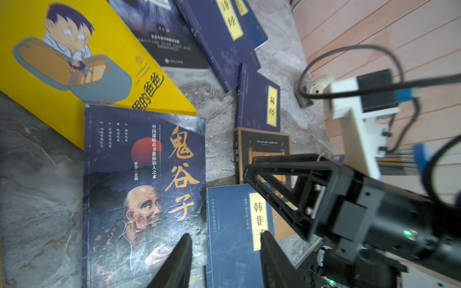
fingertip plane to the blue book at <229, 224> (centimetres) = 12.7
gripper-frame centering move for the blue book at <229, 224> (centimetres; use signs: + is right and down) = (0.5, 14.5)
